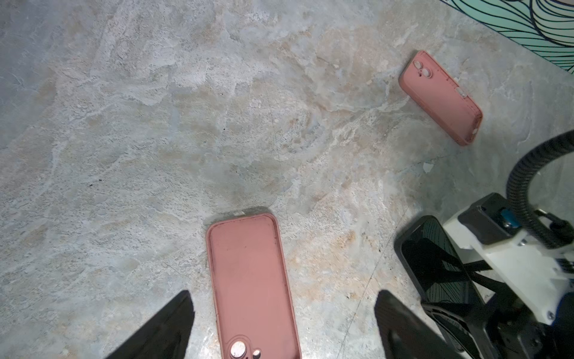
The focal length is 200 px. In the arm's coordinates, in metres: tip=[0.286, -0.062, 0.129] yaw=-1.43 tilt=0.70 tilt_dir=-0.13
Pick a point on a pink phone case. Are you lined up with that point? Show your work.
Pink phone case: pixel (425, 81)
Spot straight below the gripper: (253, 262)
Gap right in the picture ≈ 0.264 m
Gap up in the picture ≈ 0.245 m
Picture right, in the arm's axes = (cos(yaw), sin(yaw)) = (cos(-1.43), sin(-1.43)) = (0.140, -0.990)
Picture up, in the arm's axes = (-sin(yaw), cos(yaw)) = (0.990, 0.140)
Move = gap right × picture right + gap up × picture up = 0.264 × (0.140, -0.990) + 0.245 × (0.990, 0.140) = (0.280, -0.227) m
New position = tip + move = (0.286, -0.062) + (0.280, -0.227) = (0.566, -0.289) m
Length of the move = √(0.280² + (-0.227)²) = 0.360 m
Lined up (within 0.02 m)? 0.360 ≥ 0.02, so no
